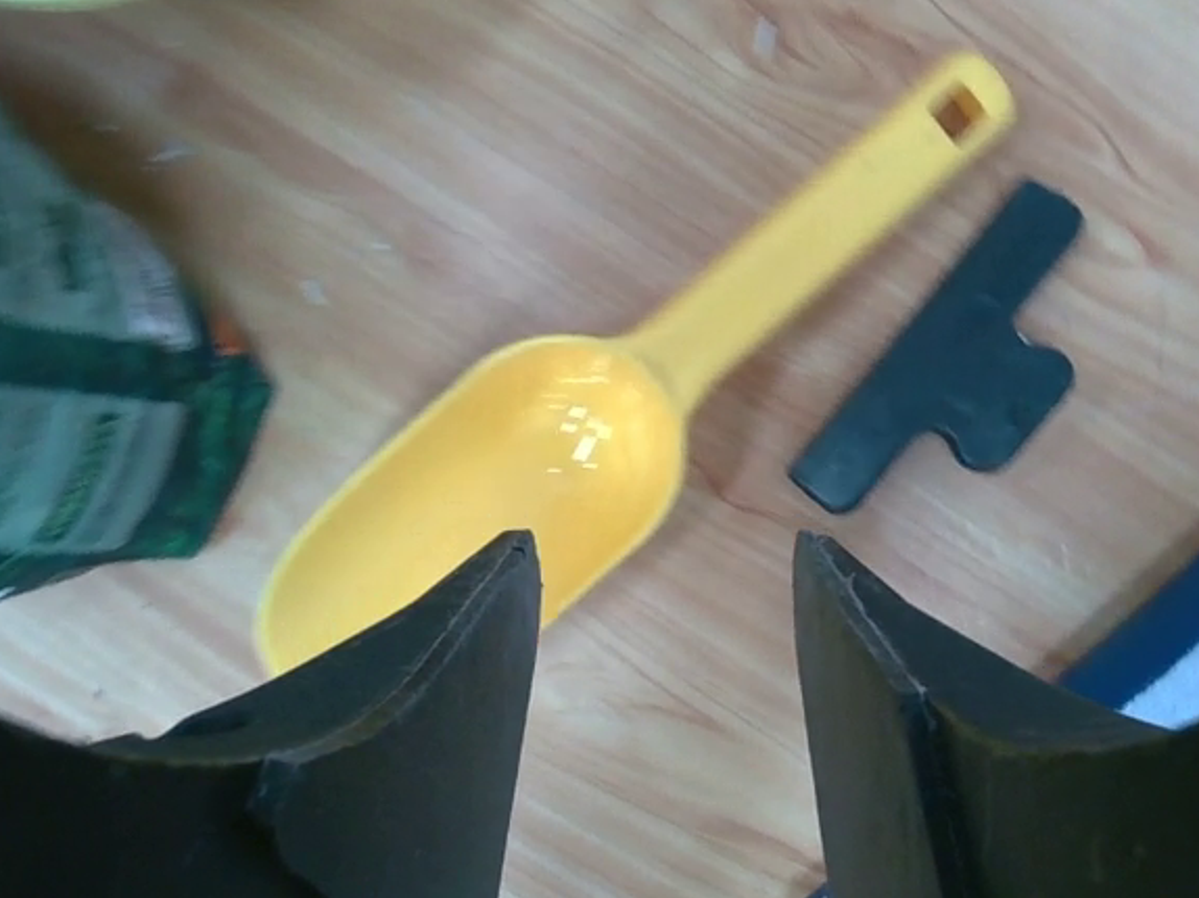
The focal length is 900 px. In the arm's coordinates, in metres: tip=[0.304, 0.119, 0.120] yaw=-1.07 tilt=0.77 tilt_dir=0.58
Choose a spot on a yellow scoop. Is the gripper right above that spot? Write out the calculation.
Yellow scoop: pixel (542, 452)
Spot straight below the gripper: (669, 488)
Gap right in the image ~ -0.035 m
Gap up in the image ~ 0.008 m
Image right, in the arm's axes = (cos(yaw), sin(yaw)) = (cos(-1.07), sin(-1.07)) = (0.480, -0.877)
Image up, in the arm's axes = (-sin(yaw), cos(yaw)) = (0.877, 0.480)
Move = gap right * image right + gap up * image up = -0.035 * (0.480, -0.877) + 0.008 * (0.877, 0.480) = (-0.010, 0.035) m
Target = tip + move = (0.304, 0.119) + (-0.010, 0.035) = (0.294, 0.154) m
Length of the move = sqrt((-0.010)**2 + 0.035**2) = 0.036 m
Lined up (within 0.02 m)? 0.036 >= 0.02, so no
